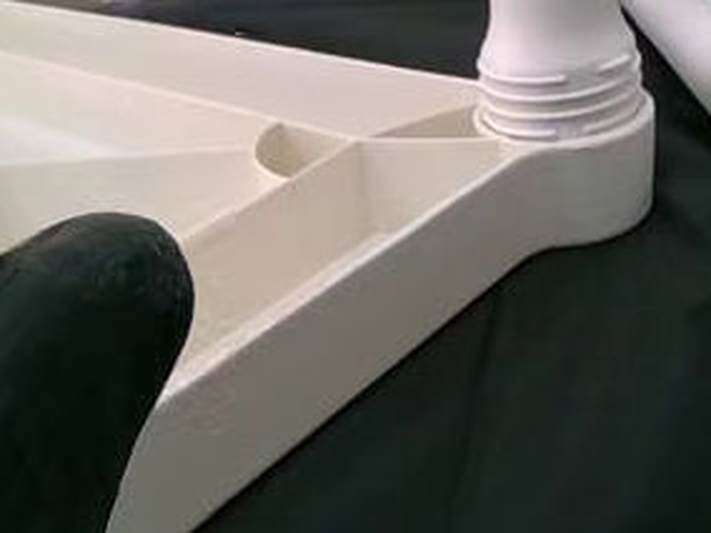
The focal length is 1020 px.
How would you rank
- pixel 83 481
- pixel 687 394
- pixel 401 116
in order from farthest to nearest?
1. pixel 401 116
2. pixel 687 394
3. pixel 83 481

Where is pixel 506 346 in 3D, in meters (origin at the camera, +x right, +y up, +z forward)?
(0.036, -0.018, 0.243)

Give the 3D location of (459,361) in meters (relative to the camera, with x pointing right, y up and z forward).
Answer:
(0.025, -0.022, 0.241)

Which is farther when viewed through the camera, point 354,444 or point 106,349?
point 354,444

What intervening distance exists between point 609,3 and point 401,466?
0.14 meters

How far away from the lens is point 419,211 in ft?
0.92

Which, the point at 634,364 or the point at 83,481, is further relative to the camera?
the point at 634,364

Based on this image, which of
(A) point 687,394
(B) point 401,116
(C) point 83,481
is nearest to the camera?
(C) point 83,481

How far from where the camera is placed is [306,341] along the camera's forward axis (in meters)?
0.22

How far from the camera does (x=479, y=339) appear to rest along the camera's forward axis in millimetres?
248

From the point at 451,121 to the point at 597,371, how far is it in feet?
0.31

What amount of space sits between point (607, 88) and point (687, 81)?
8.2 cm

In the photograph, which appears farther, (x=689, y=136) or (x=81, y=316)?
(x=689, y=136)

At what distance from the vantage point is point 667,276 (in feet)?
0.85

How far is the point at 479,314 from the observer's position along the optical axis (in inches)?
10.16

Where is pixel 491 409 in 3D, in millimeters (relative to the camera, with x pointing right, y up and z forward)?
(30, -30, 223)

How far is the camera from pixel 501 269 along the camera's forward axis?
0.27m

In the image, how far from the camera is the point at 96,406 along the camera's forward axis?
80mm

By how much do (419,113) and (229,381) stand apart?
126 mm

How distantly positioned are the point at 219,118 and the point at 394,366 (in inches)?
4.34

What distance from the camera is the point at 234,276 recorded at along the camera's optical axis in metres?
0.24

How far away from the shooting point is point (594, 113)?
26.2cm
